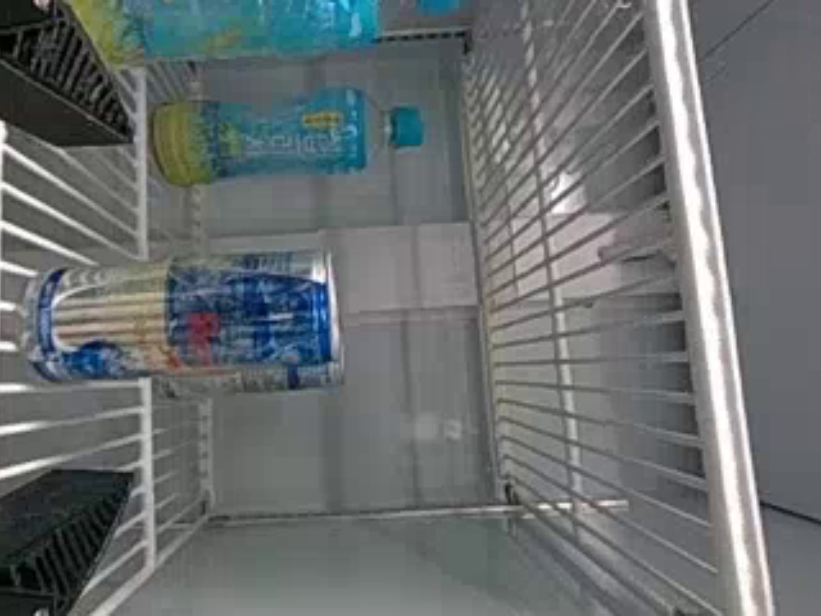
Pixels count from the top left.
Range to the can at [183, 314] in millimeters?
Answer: The distance between the camera and the can at [183, 314] comes out to 227 mm.
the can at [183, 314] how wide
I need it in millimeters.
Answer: The breadth of the can at [183, 314] is about 49 mm.
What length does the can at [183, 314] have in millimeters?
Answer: The actual length of the can at [183, 314] is close to 130 mm.
